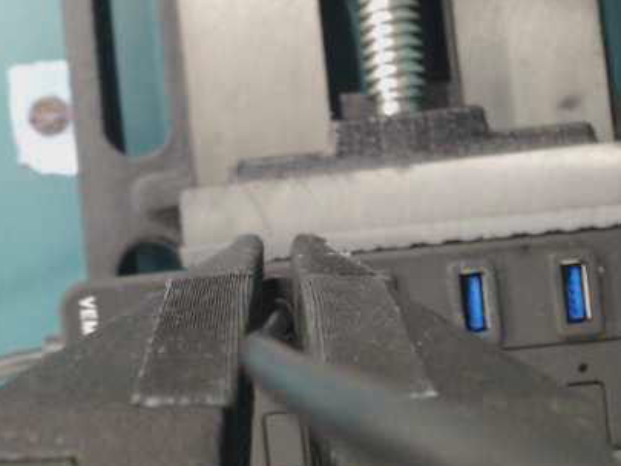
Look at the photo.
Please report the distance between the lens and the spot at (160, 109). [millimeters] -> 261 mm.
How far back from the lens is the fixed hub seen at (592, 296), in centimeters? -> Somewhere near 20 cm.
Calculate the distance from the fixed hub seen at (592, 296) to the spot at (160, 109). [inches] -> The distance is about 5 in.
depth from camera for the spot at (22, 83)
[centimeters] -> Maybe 26 cm.
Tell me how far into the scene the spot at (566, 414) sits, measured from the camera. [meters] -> Depth: 0.09 m.
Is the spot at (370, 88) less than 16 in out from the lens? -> Yes
